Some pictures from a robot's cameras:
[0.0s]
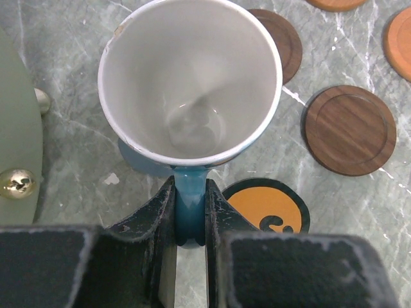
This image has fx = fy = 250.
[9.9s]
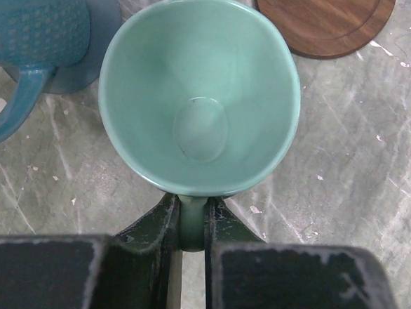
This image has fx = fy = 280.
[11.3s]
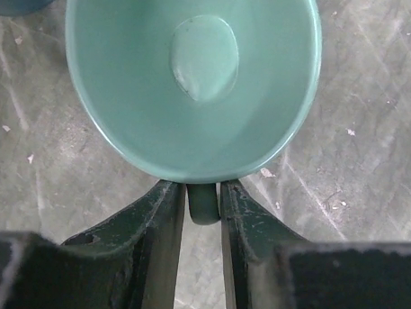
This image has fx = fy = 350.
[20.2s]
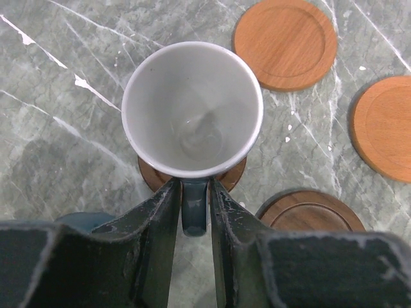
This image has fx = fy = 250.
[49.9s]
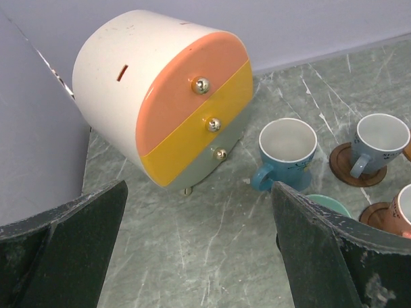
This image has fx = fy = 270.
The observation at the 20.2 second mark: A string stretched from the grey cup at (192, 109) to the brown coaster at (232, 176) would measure 3 inches.
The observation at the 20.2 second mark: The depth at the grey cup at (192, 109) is 7 inches.
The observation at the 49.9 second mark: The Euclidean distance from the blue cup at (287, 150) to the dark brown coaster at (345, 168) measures 4 inches.
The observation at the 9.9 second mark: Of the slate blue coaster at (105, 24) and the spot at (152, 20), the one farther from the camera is the slate blue coaster at (105, 24).
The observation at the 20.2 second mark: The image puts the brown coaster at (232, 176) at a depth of 8 inches.
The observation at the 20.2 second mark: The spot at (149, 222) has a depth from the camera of 3 inches.
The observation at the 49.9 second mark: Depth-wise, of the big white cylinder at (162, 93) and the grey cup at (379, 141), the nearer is the big white cylinder.
